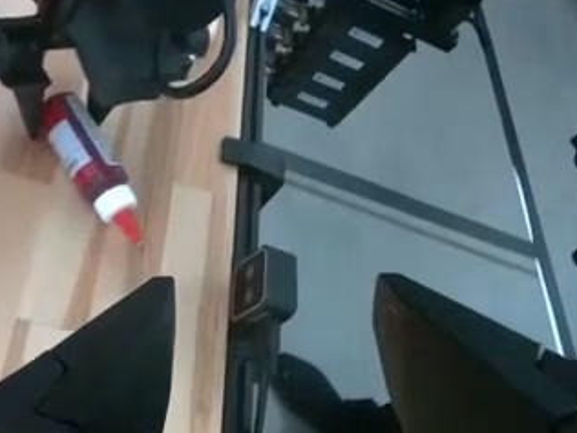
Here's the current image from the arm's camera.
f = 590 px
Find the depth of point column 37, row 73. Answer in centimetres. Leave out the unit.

35.7

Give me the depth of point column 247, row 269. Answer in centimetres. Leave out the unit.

42.6

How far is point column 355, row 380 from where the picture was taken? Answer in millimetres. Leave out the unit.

1625

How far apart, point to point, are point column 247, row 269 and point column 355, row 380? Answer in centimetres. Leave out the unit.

128.0

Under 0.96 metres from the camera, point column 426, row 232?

no

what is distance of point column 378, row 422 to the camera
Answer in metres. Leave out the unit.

1.346

